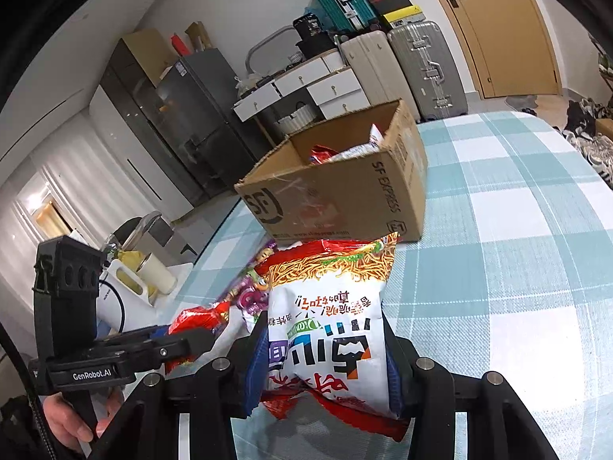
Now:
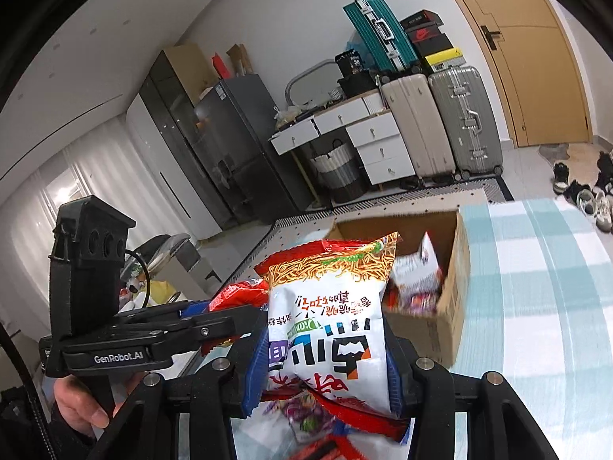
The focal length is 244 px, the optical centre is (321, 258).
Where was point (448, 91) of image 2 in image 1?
[407, 44]
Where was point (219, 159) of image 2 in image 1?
[187, 138]
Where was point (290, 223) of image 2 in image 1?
hidden
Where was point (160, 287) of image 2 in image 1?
[133, 256]
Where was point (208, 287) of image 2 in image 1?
[183, 260]
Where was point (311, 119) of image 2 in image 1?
[272, 83]
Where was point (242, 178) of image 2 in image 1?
[209, 151]
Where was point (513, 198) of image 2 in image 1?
hidden
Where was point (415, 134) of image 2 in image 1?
[377, 87]
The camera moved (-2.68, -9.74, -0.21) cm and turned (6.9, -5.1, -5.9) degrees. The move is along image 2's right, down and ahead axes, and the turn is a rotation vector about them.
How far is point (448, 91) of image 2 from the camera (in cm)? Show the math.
Same point in image 1: (407, 44)
Lens distortion: too large to triangulate
Estimated depth ≈ 105.0 cm
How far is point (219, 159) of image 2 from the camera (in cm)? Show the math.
Same point in image 1: (187, 138)
Lens distortion: too large to triangulate
Estimated depth ≈ 214.8 cm
